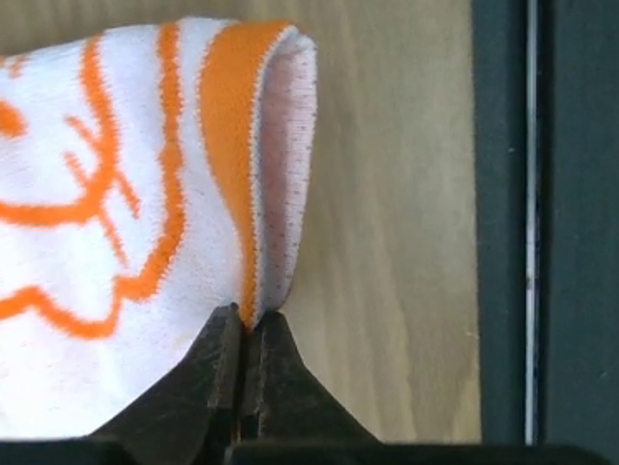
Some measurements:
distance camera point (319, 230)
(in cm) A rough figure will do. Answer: 21
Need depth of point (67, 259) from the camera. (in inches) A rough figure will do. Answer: 8
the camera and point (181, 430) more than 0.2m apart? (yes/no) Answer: No
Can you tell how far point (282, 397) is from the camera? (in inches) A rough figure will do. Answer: 4
